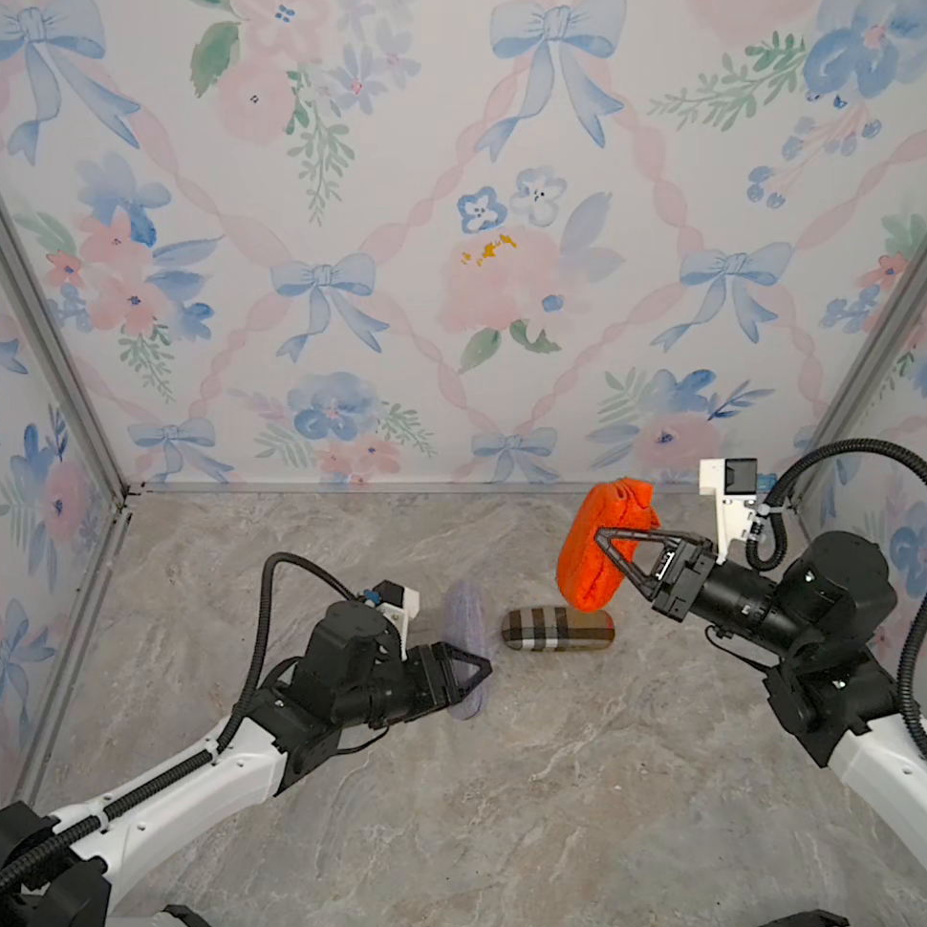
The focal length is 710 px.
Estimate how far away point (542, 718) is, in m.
0.966
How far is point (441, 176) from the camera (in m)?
0.884
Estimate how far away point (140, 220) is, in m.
0.917
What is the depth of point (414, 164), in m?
0.876
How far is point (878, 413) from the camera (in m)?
1.084
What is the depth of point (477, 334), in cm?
105.3
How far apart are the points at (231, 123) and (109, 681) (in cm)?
73.2
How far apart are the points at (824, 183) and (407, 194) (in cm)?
51.3
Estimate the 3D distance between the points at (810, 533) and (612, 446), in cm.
38.4
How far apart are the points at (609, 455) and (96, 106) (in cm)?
87.6
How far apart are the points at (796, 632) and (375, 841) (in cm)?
53.3
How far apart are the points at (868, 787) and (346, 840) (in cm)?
56.5
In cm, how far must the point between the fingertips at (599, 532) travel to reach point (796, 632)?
18.4
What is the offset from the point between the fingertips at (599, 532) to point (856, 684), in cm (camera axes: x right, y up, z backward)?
17.3, -12.3, 10.9
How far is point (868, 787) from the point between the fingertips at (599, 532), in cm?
28.9
